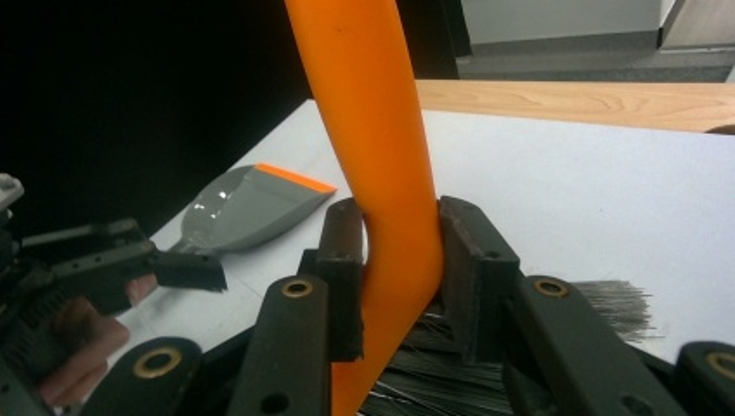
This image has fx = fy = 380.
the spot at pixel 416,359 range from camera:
26 cm
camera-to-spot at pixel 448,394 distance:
23 cm
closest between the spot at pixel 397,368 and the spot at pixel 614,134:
the spot at pixel 397,368
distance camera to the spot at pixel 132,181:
82 cm
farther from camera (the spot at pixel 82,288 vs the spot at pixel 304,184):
the spot at pixel 304,184
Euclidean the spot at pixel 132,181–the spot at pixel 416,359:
80 cm
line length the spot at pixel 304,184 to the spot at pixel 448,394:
30 cm
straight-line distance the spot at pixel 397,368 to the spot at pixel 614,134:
27 cm
